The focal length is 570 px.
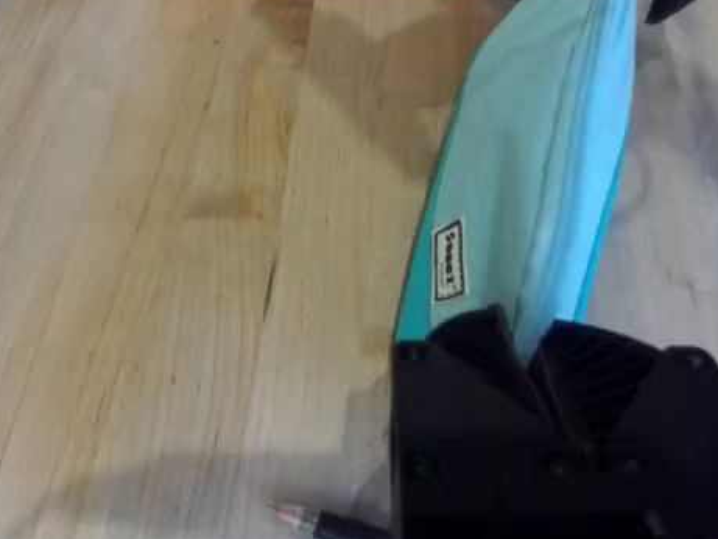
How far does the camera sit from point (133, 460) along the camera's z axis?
0.231m

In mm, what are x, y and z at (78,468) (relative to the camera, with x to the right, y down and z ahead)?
(-111, 79, 229)

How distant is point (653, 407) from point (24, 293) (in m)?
0.253

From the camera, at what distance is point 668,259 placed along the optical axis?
0.943 feet

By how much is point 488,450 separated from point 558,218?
10.7 centimetres

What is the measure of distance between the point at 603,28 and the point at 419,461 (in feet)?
0.622

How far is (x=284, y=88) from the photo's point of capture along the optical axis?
316mm

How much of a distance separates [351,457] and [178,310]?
0.101 metres

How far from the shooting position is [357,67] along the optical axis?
32.6 cm

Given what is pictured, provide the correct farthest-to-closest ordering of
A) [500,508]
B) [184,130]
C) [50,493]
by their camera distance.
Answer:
[184,130] → [50,493] → [500,508]

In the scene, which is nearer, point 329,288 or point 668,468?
point 668,468

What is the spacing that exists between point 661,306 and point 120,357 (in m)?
0.255

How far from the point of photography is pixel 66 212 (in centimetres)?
27.5

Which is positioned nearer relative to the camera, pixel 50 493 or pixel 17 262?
pixel 50 493

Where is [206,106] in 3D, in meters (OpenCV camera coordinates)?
(-0.081, -0.087, 0.307)

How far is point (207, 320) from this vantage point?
10.15 inches

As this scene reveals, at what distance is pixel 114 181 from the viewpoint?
28.4cm

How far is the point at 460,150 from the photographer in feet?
0.795

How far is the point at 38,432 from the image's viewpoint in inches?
9.21

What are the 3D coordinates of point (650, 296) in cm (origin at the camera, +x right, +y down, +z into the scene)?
(14.6, 1.4, 27.8)

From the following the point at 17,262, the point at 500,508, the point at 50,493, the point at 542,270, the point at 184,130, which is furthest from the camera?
the point at 184,130

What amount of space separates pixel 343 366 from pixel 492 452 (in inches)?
5.98

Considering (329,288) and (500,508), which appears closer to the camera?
(500,508)
